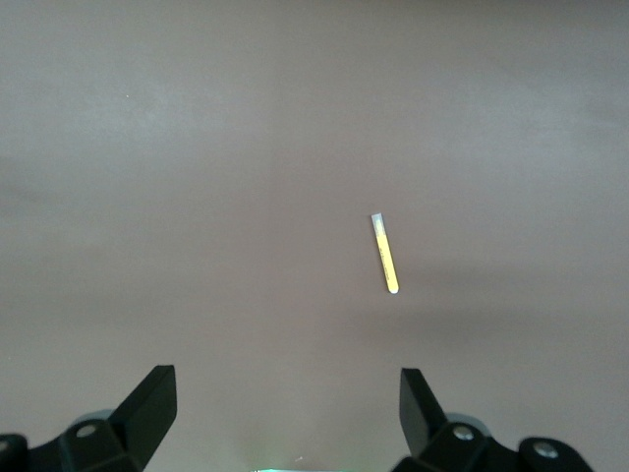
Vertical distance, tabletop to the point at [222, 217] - 0 millimetres.
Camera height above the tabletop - 599 millimetres.
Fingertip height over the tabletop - 447 millimetres.
